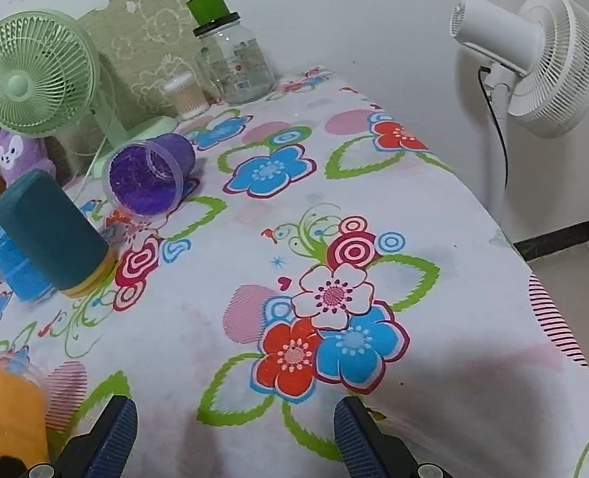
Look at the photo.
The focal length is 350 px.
Taking depth into account, the purple cup at (147, 176) and the point at (296, 362) are 28.3 cm apart.
The Euclidean distance from the point at (134, 310) to the point at (207, 349) measures 7.8 cm.
The purple cup at (147, 176) has a depth from the camera of 35.1 cm.
Comparing the point at (18, 167) with the point at (488, 436), the object at greater depth is the point at (18, 167).
The range from the camera to the point at (296, 362) is 15.0 cm.
